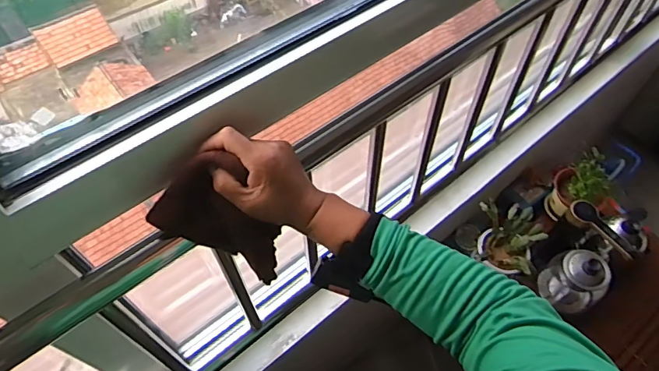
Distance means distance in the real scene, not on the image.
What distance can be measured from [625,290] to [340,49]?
0.92 metres

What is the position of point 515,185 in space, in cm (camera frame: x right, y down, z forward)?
(53.6, 0.1, 129.5)

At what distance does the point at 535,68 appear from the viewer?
3.045 ft

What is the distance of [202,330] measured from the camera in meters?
0.85

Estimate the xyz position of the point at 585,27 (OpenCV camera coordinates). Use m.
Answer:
(0.536, -0.331, 0.940)

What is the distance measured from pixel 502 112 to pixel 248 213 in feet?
2.18

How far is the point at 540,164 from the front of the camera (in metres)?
1.24

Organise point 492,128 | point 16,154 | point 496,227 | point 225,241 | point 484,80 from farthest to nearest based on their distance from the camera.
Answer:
1. point 496,227
2. point 492,128
3. point 484,80
4. point 225,241
5. point 16,154

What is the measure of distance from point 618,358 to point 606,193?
15.39 inches

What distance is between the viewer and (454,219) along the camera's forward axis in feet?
3.85

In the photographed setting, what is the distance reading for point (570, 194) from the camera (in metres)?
1.12

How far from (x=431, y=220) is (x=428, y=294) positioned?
2.150 ft

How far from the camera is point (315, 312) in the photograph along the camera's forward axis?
0.92 m

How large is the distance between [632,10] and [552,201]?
524 mm

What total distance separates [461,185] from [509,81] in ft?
1.00

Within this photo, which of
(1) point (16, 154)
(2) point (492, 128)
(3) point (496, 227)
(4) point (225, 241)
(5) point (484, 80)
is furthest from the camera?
(3) point (496, 227)

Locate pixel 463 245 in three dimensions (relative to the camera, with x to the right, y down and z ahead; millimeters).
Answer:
(357, 158, 1192)

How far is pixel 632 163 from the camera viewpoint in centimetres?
142.4

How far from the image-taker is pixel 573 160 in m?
1.19

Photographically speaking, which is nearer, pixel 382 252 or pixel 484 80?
pixel 382 252

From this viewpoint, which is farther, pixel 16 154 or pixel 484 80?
pixel 484 80

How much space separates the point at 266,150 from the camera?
437 mm

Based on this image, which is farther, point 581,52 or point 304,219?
point 581,52
